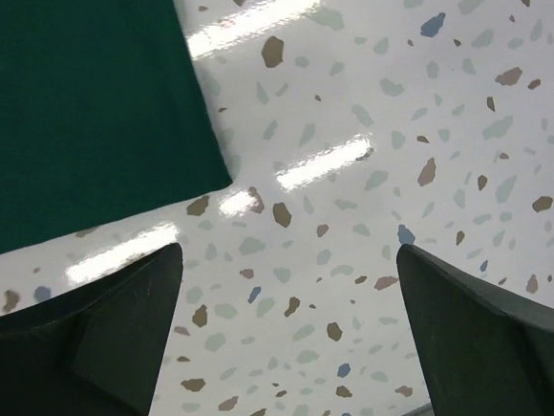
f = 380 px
1. I'd like the distance from the camera to pixel (x=48, y=413). (Unit: inches) Leave out the unit.
2.8
2. For this image, is pixel (x=137, y=336) less than 1.8 inches away from the camera?
No.
3. Please tell me whether pixel (x=526, y=129) or pixel (x=437, y=297) is farther from the camera.
pixel (x=526, y=129)
4. Let me know whether pixel (x=331, y=345) is farther from the camera than 5.2 inches.
Yes.
5. Find the distance between pixel (x=353, y=271) and the camera. (Unit: inches) Leave out the unit.
12.0
6. How far is pixel (x=181, y=135) from where the picture was taken? (Unit: inches) Leave out the unit.
9.9
